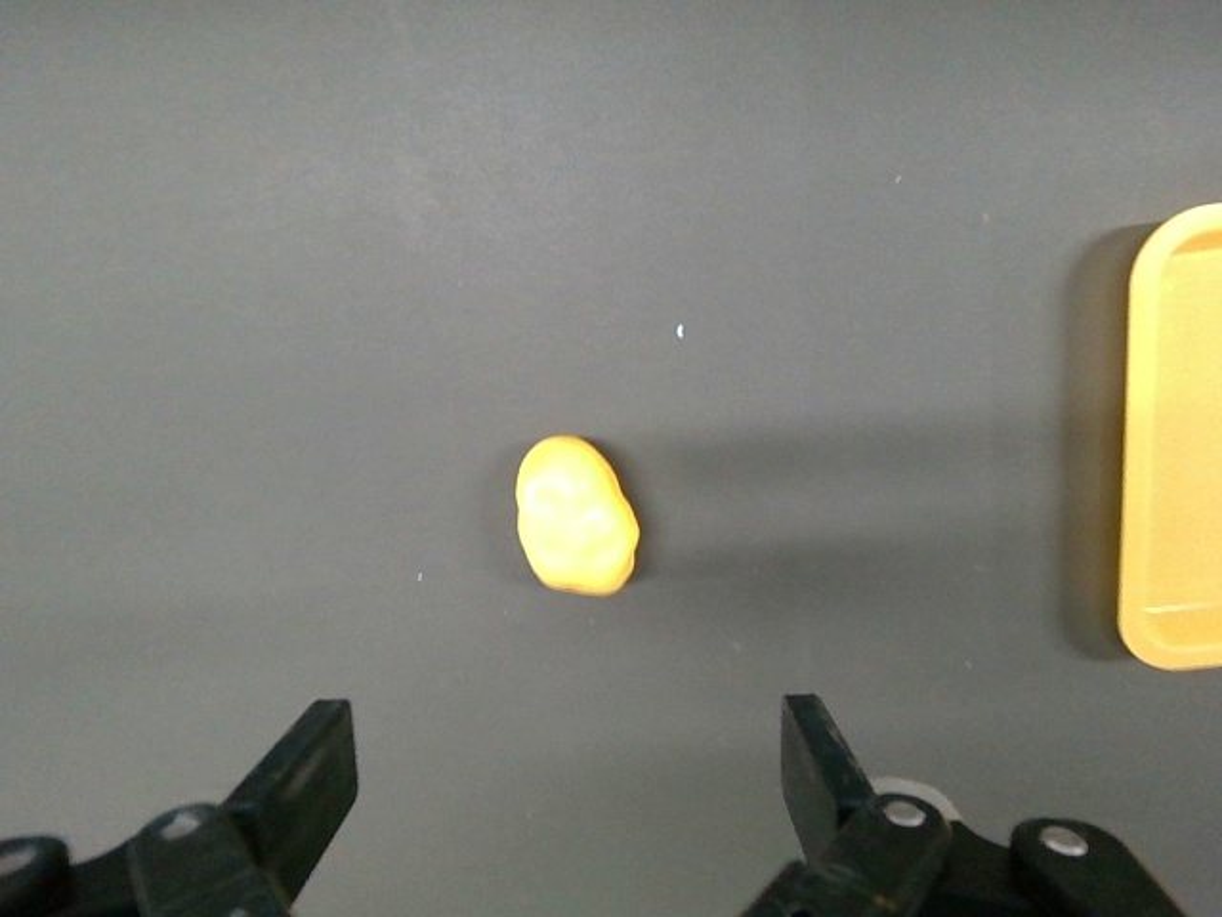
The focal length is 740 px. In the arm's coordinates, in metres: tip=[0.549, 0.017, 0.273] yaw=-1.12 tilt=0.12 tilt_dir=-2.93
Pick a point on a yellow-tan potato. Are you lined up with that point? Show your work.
Yellow-tan potato: at (573, 518)
Spot straight below the gripper: (611, 483)
Offset right in the picture ~ -0.021 m
Offset up in the picture ~ -0.016 m
Picture right, in the arm's axes = (cos(yaw), sin(yaw)) = (cos(-1.12), sin(-1.12)) = (0.436, -0.900)
Picture up, in the arm's axes = (-sin(yaw), cos(yaw)) = (0.900, 0.436)
Move = offset right * picture right + offset up * picture up = -0.021 * (0.436, -0.900) + (-0.016) * (0.900, 0.436) = (-0.024, 0.012) m
New position = tip + move = (0.549, 0.017) + (-0.024, 0.012) = (0.525, 0.029) m
Distance to move = sqrt((-0.024)**2 + 0.012**2) = 0.027 m
Lined up (within 0.02 m)? 0.027 >= 0.02, so no
